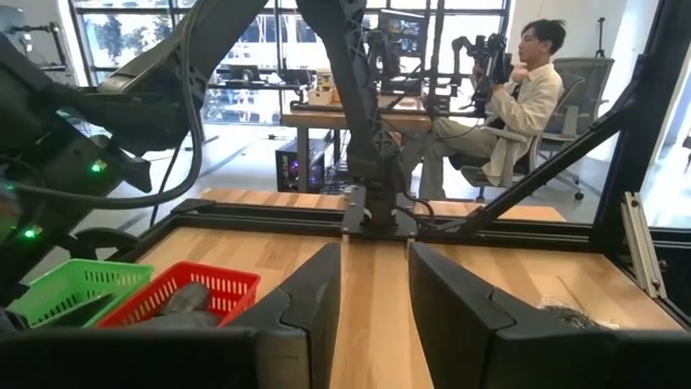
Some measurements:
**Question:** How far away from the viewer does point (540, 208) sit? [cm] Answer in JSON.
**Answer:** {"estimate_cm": 70.5}

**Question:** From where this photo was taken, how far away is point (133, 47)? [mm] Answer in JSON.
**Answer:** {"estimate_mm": 4255}

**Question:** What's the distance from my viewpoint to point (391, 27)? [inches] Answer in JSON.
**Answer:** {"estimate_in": 108.9}

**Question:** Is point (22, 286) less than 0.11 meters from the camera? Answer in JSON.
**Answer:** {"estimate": false}

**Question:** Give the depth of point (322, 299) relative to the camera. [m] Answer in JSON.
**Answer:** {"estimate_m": 0.068}

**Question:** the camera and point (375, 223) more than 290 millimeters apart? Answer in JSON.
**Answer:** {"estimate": true}

